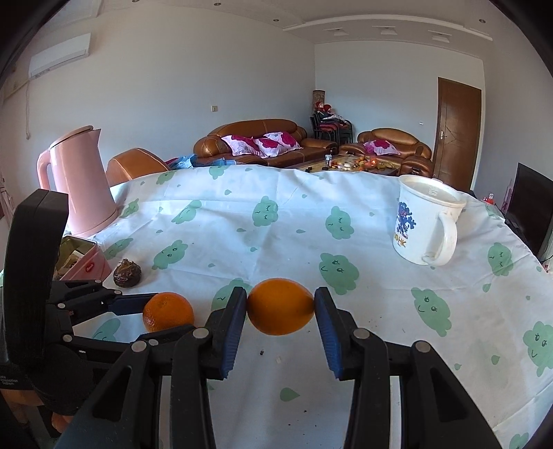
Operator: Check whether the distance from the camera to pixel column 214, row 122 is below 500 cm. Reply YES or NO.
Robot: YES
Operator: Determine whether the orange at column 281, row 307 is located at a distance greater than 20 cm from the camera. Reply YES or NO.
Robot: NO
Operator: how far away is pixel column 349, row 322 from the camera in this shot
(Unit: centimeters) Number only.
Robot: 8.6
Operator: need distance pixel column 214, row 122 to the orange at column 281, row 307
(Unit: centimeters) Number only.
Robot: 305.4
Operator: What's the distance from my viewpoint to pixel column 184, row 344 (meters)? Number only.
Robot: 0.067
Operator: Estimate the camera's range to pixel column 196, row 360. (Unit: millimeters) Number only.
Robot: 61
